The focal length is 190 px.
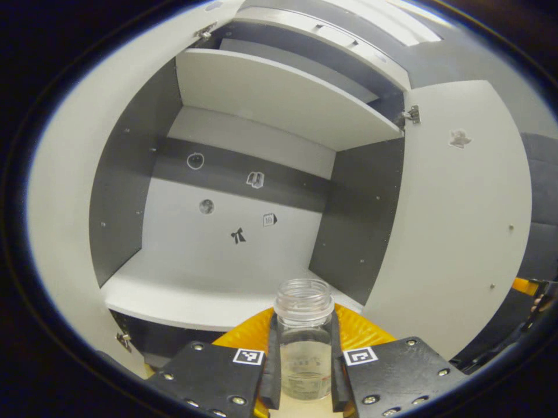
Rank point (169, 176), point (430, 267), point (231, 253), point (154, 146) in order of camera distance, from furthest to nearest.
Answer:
point (231, 253) > point (169, 176) > point (154, 146) > point (430, 267)

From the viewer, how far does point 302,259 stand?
0.556 m

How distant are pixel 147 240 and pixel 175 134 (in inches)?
12.61

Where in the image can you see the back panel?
(233, 209)

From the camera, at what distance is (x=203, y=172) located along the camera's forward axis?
432 millimetres

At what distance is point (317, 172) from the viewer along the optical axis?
21.35 inches

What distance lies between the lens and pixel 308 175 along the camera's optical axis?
530 millimetres

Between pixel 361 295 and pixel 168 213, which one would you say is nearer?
pixel 361 295

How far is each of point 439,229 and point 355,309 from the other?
246 mm

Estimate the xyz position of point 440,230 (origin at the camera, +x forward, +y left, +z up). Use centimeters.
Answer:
(21.4, -26.0, -4.0)

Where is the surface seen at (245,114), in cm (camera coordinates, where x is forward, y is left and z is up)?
(42.6, 9.4, 28.3)

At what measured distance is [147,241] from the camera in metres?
0.399

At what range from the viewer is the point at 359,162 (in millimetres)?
460

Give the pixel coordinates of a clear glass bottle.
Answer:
(304, 342)

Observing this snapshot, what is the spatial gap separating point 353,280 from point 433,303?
0.214 metres

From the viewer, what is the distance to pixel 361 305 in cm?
32.6

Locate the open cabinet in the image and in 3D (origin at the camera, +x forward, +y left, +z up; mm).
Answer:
(228, 232), at (471, 134, -69)

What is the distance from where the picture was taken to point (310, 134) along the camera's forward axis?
1.588 feet

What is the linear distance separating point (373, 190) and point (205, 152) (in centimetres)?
42.6
